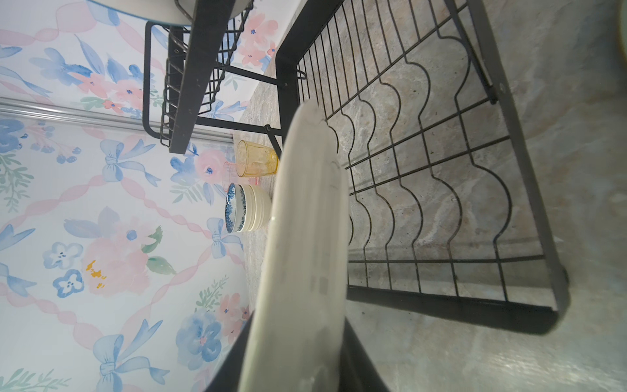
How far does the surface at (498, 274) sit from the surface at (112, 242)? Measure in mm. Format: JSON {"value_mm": 850}
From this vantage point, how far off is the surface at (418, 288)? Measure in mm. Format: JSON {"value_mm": 260}
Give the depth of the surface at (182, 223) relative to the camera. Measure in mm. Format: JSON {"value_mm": 765}
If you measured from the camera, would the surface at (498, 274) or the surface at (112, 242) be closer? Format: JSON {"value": "surface at (498, 274)"}
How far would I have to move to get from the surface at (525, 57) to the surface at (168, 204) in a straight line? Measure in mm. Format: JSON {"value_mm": 868}
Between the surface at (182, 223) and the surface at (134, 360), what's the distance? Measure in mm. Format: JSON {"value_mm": 370}
